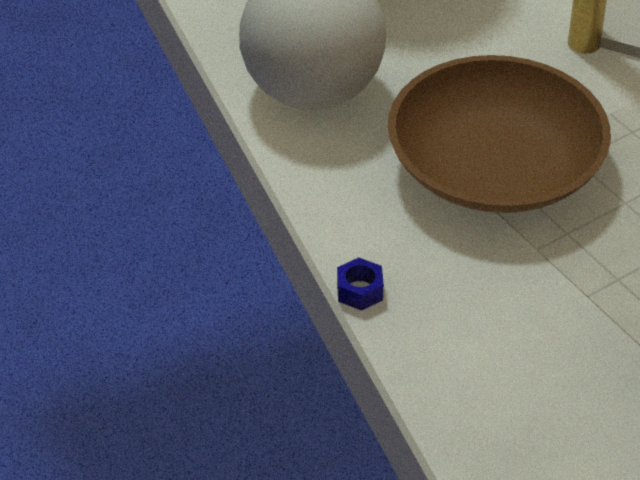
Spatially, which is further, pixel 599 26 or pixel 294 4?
pixel 599 26

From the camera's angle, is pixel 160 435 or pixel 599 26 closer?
pixel 599 26

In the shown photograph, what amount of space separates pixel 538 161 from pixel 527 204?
4.3cm

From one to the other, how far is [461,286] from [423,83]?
0.301 ft

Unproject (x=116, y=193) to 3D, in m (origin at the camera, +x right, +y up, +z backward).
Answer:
(-0.172, 0.039, -1.655)

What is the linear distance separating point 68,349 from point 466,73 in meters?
0.827

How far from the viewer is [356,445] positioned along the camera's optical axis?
4.815ft

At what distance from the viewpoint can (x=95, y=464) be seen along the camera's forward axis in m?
1.454

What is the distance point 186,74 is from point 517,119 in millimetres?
142

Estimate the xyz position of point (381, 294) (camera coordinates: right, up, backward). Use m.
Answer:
(0.022, -0.019, -0.694)

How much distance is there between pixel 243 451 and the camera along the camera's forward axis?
1463mm

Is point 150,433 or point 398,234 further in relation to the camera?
point 150,433

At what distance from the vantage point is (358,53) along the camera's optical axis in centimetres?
73.5

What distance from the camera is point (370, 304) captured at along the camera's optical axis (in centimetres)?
69.4

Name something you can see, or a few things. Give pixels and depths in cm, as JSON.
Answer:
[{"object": "bowl", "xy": [499, 133], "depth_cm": 75.3}]

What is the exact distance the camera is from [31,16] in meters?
1.819

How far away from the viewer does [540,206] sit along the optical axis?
70.9cm

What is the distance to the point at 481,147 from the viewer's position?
74.7 centimetres
